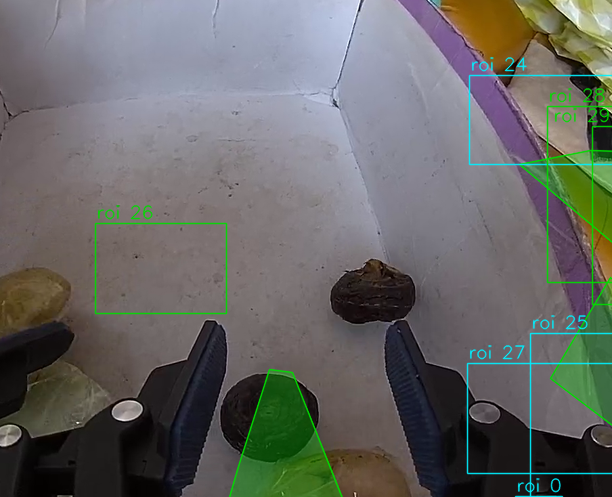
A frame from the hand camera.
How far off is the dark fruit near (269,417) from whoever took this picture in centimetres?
15.2
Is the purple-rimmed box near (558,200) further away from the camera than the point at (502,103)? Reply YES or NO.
NO.
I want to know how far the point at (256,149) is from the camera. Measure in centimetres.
25.3
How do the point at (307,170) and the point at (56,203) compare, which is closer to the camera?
point at (56,203)
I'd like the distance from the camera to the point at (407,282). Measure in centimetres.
19.7
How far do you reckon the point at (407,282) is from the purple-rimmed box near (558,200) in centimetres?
9.1
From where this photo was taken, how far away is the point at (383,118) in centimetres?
22.6
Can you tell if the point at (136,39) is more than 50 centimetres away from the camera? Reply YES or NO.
NO.
